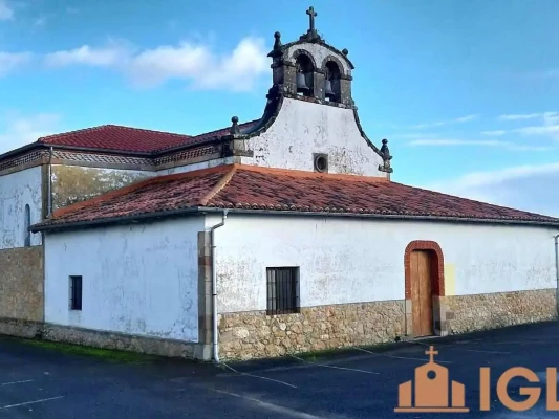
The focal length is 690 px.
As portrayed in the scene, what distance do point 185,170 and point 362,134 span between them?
5341 millimetres

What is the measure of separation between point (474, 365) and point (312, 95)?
29.8 feet

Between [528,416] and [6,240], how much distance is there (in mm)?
17332

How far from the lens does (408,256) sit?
17.6 meters

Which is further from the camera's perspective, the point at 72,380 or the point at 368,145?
the point at 368,145

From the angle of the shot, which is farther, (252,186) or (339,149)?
(339,149)

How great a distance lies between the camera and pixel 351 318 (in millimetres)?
16034

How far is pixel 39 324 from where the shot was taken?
1937cm

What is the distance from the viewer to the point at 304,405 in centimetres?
961

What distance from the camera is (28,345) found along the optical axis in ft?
60.1

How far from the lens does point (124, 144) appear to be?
21494mm

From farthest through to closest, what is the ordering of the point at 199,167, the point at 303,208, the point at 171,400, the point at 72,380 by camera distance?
the point at 199,167
the point at 303,208
the point at 72,380
the point at 171,400

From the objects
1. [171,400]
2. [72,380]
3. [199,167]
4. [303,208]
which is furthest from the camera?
[199,167]

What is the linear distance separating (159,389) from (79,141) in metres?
11.2

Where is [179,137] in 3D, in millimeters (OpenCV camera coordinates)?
(-3517, -2537, 24499)

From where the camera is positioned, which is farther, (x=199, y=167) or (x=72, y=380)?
(x=199, y=167)

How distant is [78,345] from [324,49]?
10327mm

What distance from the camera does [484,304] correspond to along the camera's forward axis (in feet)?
64.6

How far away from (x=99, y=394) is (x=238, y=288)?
4.02 m

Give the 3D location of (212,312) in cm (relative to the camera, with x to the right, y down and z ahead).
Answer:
(-131, 202, 1357)

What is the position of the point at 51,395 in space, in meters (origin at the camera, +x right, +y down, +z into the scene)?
(-3.52, 2.88, 10.76)

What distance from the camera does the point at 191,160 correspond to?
1907 centimetres

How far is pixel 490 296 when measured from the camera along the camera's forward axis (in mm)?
19903
